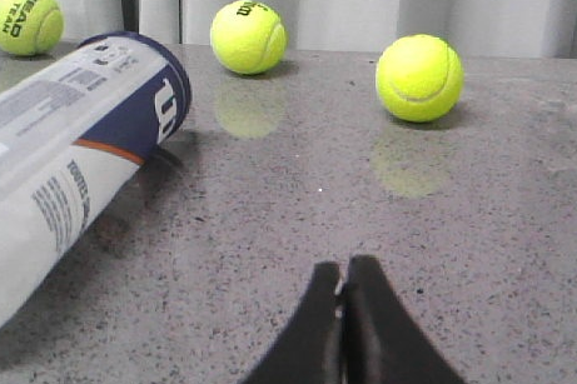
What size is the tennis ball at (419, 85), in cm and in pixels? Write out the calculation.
Physical size ≈ 6.6 cm
Edges: (419, 34), (419, 121)
Size in pixels = 121 - 34 = 87 px
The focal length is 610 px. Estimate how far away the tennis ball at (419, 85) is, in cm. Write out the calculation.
Distance = focal length * physical size / size in pixels = 610 * 6.6 / 87 = 46.3 cm
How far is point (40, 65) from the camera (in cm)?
56.3
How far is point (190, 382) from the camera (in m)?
0.227
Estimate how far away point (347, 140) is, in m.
0.439
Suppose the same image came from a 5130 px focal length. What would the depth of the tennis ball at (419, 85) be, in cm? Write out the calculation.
Distance = focal length * physical size / size in pixels = 5130 * 6.6 / 87 = 389.2 cm
